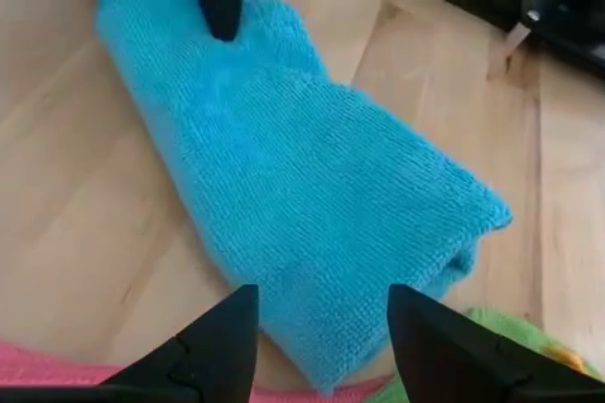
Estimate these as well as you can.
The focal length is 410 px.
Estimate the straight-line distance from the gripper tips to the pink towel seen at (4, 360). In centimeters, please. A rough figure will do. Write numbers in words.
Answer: eleven centimetres
